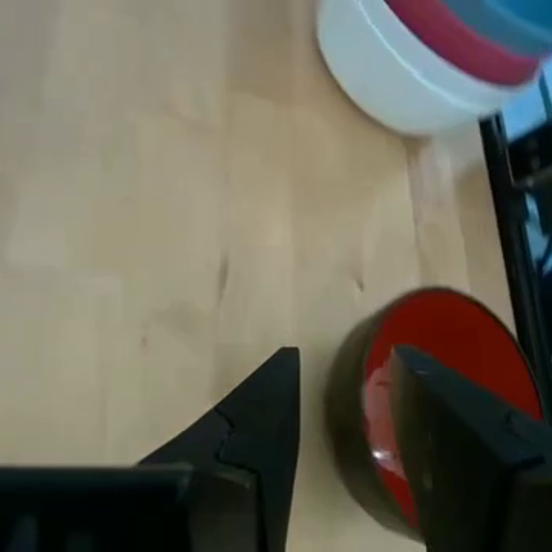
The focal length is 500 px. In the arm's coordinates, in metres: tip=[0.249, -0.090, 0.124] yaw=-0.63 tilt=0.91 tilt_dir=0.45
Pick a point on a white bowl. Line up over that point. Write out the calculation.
White bowl: at (382, 83)
Going straight down, the gripper lands at: (151, 434)
Error right in the image: about 0.108 m
Error up in the image: about 0.214 m
Image right, in the arm's axes = (cos(yaw), sin(yaw)) = (cos(-0.63), sin(-0.63)) = (0.808, -0.589)
Image up, in the arm's axes = (-sin(yaw), cos(yaw)) = (0.589, 0.808)
Move = error right * image right + error up * image up = 0.108 * (0.808, -0.589) + 0.214 * (0.589, 0.808) = (0.213, 0.109) m
New position = tip + move = (0.249, -0.090) + (0.213, 0.109) = (0.462, 0.019) m
Distance to move = sqrt(0.213^2 + 0.109^2) = 0.239 m
Already lined up (within 0.02 m)? 0.239 >= 0.02, so no
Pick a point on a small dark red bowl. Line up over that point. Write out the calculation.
Small dark red bowl: at (477, 55)
Going straight down, the gripper lands at: (151, 434)
Error right in the image: about 0.134 m
Error up in the image: about 0.204 m
Image right, in the arm's axes = (cos(yaw), sin(yaw)) = (cos(-0.63), sin(-0.63)) = (0.808, -0.589)
Image up, in the arm's axes = (-sin(yaw), cos(yaw)) = (0.589, 0.808)
Move = error right * image right + error up * image up = 0.134 * (0.808, -0.589) + 0.204 * (0.589, 0.808) = (0.228, 0.086) m
New position = tip + move = (0.249, -0.090) + (0.228, 0.086) = (0.477, -0.004) m
Distance to move = sqrt(0.228^2 + 0.086^2) = 0.244 m
Already lined up (within 0.02 m)? 0.244 >= 0.02, so no
